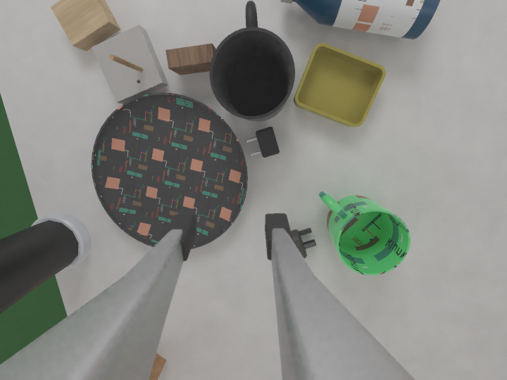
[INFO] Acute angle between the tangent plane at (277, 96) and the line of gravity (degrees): 90
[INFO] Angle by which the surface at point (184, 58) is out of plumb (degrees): 90
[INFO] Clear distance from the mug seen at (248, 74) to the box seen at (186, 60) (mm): 12
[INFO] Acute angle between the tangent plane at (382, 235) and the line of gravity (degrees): 3
